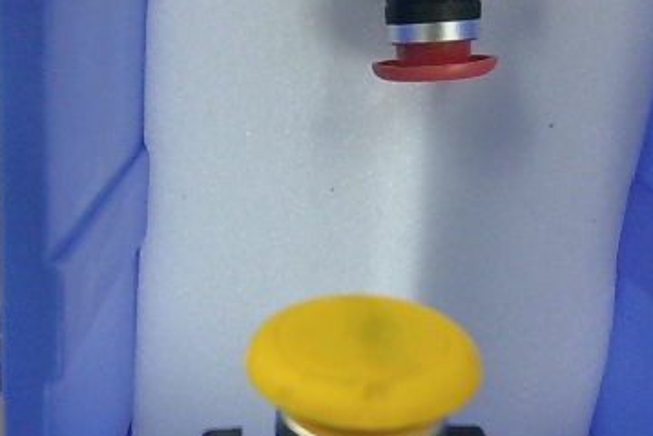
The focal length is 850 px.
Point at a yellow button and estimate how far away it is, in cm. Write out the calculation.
Position in the image: (351, 363)
Edge pixels: (247, 364), (480, 364)
Size in pixels = 480 − 247 = 233 px
Physical size ≈ 4.0 cm
Distance from the camera = focal length × physical size ÷ size in pixels = 850 × 4.0 ÷ 233 = 14.6 cm
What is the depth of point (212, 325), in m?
0.310
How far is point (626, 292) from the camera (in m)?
0.298
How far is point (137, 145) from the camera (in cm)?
28.2
